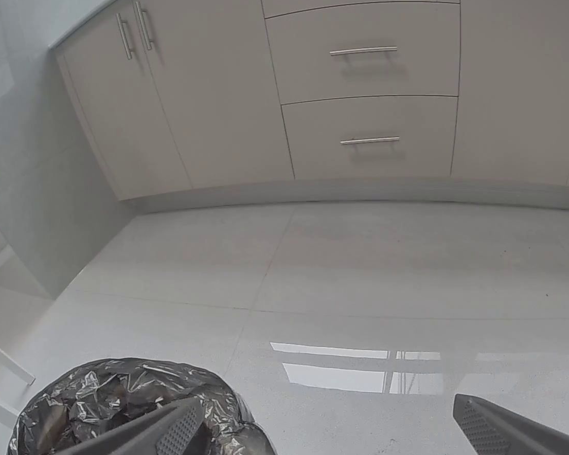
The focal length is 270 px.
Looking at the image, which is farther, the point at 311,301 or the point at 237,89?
the point at 237,89

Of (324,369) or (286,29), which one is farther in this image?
(286,29)

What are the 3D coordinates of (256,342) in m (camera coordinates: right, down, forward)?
(-0.058, 0.219, 0.485)

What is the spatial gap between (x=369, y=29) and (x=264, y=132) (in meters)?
0.375

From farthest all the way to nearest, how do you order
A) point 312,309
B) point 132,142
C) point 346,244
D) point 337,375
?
1. point 132,142
2. point 346,244
3. point 312,309
4. point 337,375

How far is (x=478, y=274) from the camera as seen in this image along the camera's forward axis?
49.1 cm

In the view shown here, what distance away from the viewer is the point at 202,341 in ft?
1.694

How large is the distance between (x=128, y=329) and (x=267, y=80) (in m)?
0.710

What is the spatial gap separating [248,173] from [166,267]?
0.376 meters

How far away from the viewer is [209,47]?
645mm

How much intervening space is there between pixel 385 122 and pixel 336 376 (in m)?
0.594

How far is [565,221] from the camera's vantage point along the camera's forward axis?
0.557 m

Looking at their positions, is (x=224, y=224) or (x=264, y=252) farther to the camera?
(x=224, y=224)

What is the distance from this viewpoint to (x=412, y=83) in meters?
0.558

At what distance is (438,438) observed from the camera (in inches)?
10.28

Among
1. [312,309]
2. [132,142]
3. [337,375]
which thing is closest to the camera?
[337,375]

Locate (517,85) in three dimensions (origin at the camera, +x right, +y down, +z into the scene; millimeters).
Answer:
(533, -368, 460)

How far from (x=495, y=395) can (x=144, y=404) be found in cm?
46.6

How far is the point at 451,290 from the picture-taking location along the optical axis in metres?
0.476

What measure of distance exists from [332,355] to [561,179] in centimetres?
80.2

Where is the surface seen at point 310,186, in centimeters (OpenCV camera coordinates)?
(8.2, -13.1, 86.0)

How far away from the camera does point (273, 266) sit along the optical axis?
2.184ft

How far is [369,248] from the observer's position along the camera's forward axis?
0.644 meters
